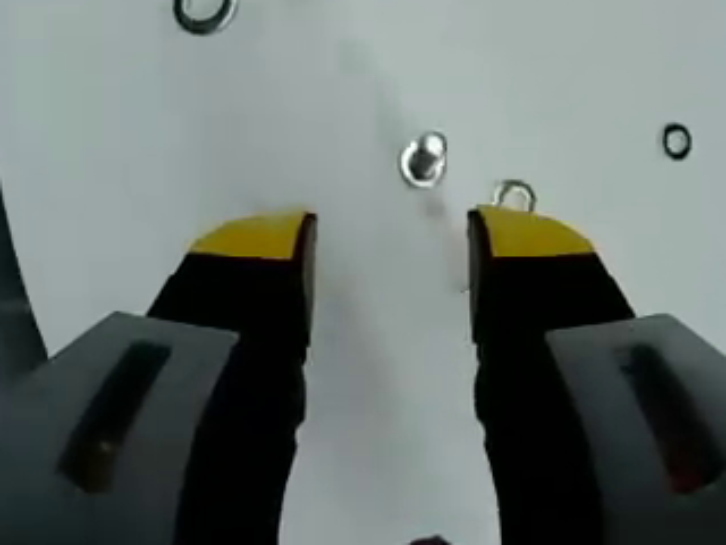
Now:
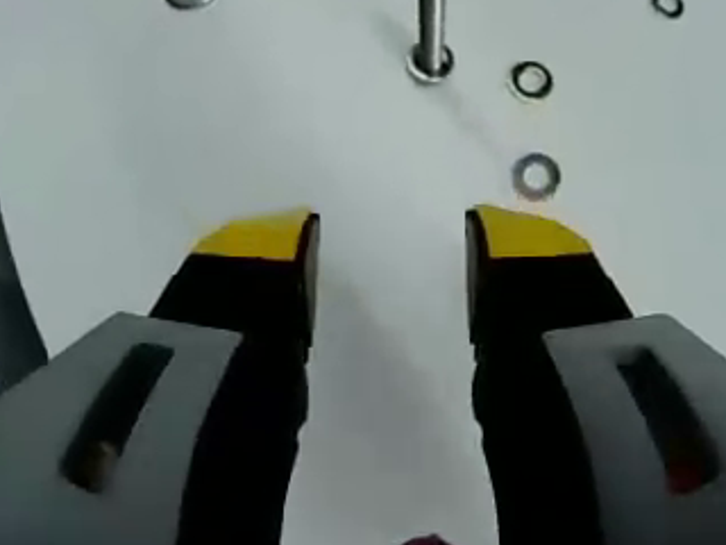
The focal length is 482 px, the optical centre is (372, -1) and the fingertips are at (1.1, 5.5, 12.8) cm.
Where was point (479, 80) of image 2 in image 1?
[463, 196]
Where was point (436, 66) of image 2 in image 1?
[429, 151]
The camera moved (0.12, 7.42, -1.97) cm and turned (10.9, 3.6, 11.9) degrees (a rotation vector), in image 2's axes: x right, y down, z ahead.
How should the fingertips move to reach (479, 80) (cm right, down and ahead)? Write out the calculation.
Match in image 1: (463, 196)
Lens distortion: large, but it mostly cancels out here
Corrected for the turn = (463, 196) rotated by (-10.9, -3.6, -11.9) degrees = (491, 286)
Disparity in y = 286 − 80 = 206 px
Pixels from centre = 286 − (-1) = 287 px
Depth = (focal length × move down − pixels from centre × move ahead) / disparity = (482 × 7.42 − 287 × (-1.97)) / 206 = (3576.44 − (-565.39)) / 206 = 4141.83 / 206 = 20.1 cm
Right of the camera ≈ 4.6 cm
Down from the camera ≈ 3.5 cm
Offset = (right, down, depth) − fingertips = (4.6, 3.5, 20.1) − (1.1, 5.5, 12.8) = (3.5, -2.0, 7.3) cm
Would closing now pinch that exact spot? no
